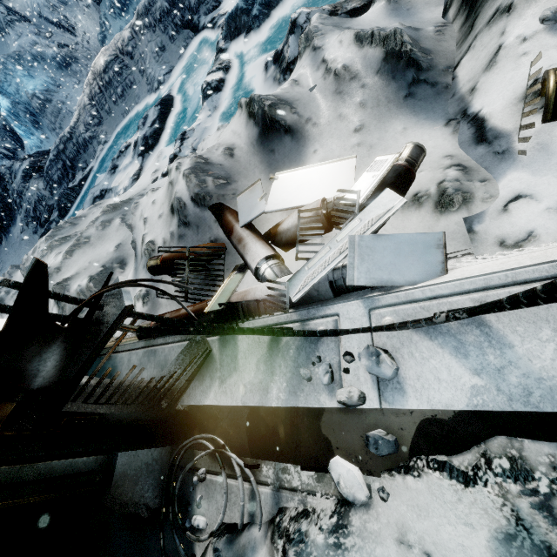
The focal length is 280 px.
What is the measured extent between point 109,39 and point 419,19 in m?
26.3

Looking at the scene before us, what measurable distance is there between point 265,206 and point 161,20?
41.6 ft

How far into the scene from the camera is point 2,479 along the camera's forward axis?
1479 millimetres

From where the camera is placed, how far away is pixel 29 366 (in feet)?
4.73

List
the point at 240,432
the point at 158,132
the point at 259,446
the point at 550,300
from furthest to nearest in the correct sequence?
1. the point at 158,132
2. the point at 240,432
3. the point at 259,446
4. the point at 550,300

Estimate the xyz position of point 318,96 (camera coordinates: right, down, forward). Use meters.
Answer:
(0.47, -2.10, 3.21)

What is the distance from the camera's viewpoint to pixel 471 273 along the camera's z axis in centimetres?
142

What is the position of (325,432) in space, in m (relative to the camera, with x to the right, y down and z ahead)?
(0.26, 0.85, 1.54)

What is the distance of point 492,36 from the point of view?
2133 mm

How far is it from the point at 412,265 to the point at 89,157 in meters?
15.8

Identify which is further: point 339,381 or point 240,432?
point 240,432

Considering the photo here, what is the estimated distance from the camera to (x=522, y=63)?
72.8 inches

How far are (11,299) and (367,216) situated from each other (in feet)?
41.1

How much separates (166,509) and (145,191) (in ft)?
21.8

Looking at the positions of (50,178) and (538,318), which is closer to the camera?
(538,318)

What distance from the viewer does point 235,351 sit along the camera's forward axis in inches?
84.2

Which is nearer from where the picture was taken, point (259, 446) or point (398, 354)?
point (398, 354)

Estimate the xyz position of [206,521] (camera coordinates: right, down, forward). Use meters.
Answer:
(-0.45, 1.54, 1.76)

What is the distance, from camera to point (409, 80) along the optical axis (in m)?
2.56

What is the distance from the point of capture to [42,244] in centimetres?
847

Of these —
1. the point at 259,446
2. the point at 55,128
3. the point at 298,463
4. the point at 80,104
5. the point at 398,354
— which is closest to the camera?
the point at 398,354

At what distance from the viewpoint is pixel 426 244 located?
5.26ft

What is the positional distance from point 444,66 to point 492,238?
6.23 feet
